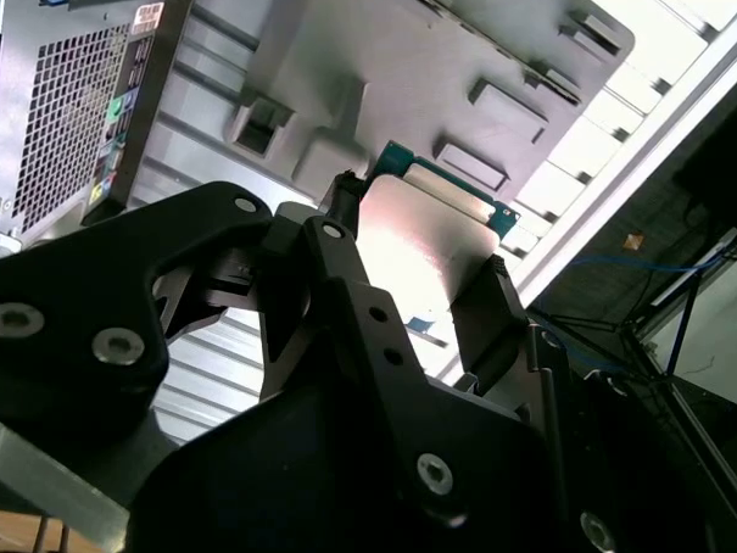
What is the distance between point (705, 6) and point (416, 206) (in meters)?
0.299

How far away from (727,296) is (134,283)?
60.31 inches

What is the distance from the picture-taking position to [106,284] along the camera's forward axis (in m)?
0.074

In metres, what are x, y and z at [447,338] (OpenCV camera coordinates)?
(0.079, 0.061, 0.480)

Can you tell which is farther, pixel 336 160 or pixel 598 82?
pixel 598 82

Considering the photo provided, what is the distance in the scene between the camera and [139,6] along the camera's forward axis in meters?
0.265

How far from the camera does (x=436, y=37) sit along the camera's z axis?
313 millimetres

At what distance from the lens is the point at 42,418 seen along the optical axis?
0.200 ft

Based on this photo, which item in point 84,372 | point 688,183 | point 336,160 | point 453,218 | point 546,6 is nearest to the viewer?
point 84,372

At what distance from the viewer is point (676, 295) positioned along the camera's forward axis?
1228mm

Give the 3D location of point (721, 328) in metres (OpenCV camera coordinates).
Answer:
(0.978, 0.143, 1.315)

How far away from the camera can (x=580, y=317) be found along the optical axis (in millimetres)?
1460

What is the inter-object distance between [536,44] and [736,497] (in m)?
1.087

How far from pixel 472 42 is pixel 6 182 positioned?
0.275 metres

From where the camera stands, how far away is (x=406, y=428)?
70mm

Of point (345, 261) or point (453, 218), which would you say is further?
point (453, 218)

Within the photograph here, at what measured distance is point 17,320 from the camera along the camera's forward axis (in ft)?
0.206

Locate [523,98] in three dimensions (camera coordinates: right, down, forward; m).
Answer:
(0.108, -0.125, 0.333)

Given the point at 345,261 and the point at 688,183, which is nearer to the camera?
the point at 345,261

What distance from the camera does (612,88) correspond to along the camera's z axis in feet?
1.111

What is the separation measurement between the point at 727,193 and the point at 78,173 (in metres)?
1.297

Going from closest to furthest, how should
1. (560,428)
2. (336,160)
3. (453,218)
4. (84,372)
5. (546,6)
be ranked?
(84,372)
(560,428)
(453,218)
(336,160)
(546,6)

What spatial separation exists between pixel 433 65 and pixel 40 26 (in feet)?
0.733
